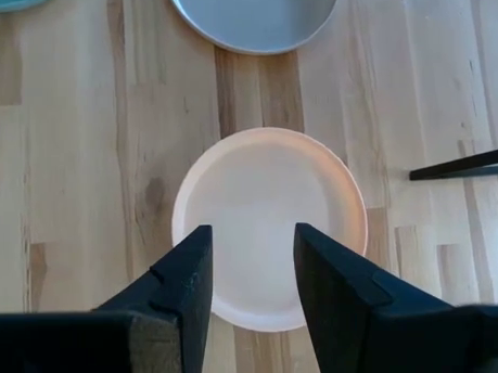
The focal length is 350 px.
If the wrist turned the camera away from the black shelf leg @ x=487, y=156, would it be turning left or right?
=> left
Seen from the camera, to align the gripper with the black shelf leg @ x=487, y=156, should I move the black shelf leg @ x=487, y=156 right or left?
=> left
